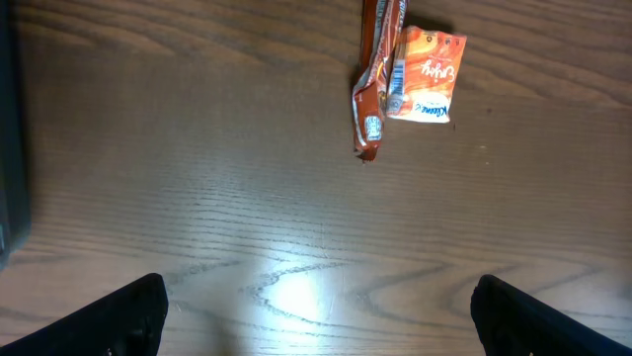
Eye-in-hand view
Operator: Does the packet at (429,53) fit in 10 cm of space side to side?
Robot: yes
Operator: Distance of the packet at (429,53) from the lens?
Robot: 25.7 cm
